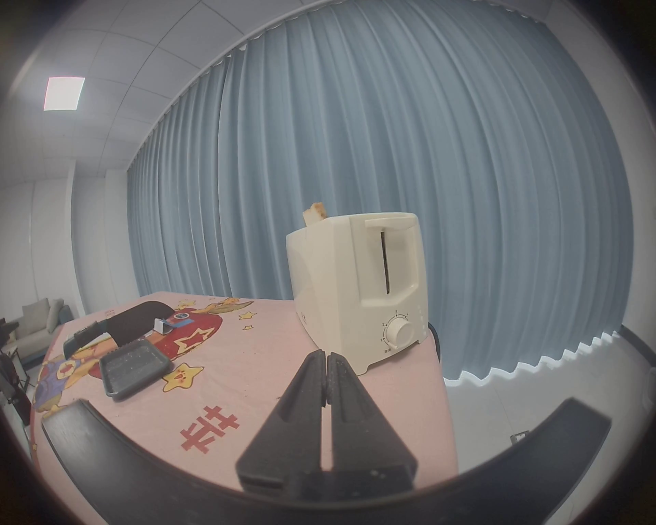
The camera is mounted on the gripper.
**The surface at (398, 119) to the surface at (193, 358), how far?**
It's about 111.8 centimeters.

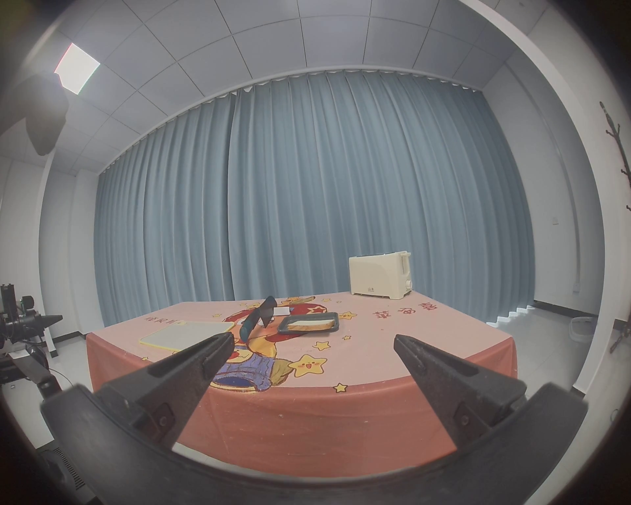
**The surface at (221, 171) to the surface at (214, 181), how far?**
It's about 11.2 centimeters.

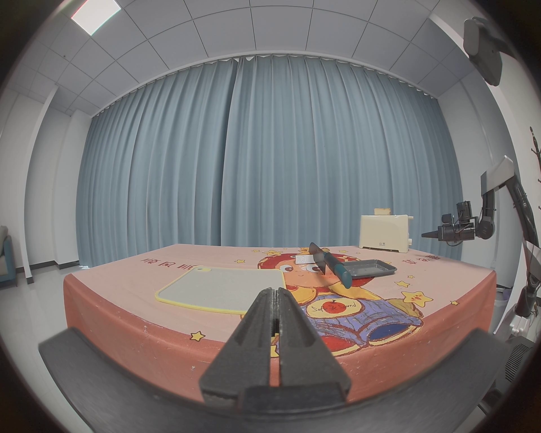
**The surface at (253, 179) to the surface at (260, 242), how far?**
It's about 53.4 centimeters.

